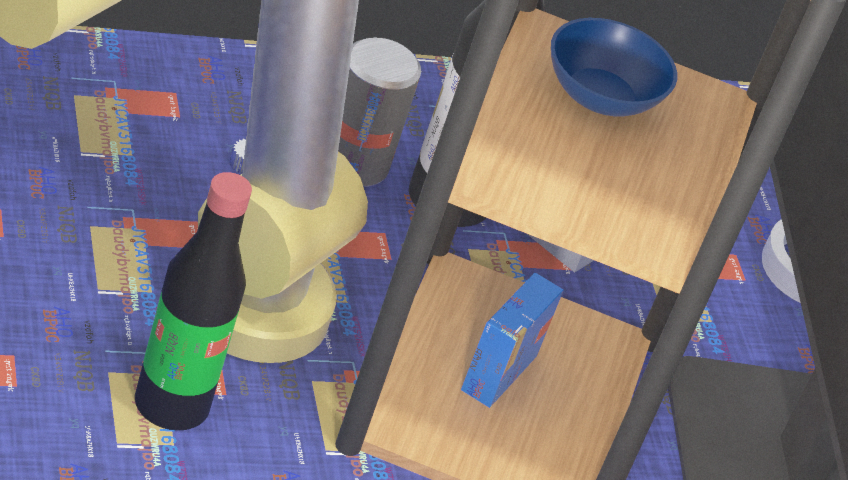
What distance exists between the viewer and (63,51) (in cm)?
227.2

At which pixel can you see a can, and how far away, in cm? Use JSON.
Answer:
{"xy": [377, 105], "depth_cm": 217.1}

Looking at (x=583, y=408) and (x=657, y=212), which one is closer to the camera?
(x=657, y=212)

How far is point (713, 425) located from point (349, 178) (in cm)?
37.5

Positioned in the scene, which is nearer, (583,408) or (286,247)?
(286,247)

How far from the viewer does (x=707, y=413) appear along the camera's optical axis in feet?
6.979

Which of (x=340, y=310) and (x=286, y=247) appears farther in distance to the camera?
(x=340, y=310)

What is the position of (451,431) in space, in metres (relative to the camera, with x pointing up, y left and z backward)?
(-0.152, -0.022, -2.033)

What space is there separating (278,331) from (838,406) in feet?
1.458

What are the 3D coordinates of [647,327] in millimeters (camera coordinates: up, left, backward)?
(-74, -190, -2167)

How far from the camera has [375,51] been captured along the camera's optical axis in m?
2.185

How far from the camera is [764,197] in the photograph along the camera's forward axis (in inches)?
93.50

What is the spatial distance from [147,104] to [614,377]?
1.577 ft

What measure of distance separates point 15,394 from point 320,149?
0.301 metres

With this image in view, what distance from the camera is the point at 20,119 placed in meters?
2.192

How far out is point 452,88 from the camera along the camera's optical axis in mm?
2155

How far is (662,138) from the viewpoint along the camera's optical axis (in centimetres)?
193.2

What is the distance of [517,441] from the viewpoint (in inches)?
80.47

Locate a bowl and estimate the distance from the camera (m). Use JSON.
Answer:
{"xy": [611, 66], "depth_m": 1.970}
